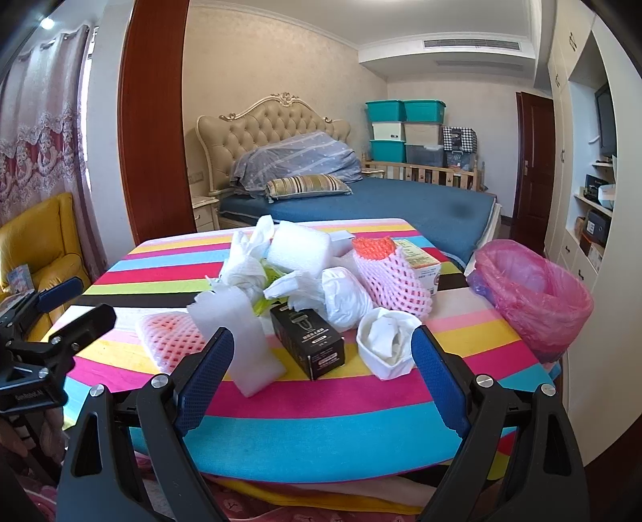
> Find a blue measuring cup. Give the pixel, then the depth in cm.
No blue measuring cup in view, so I can't say.
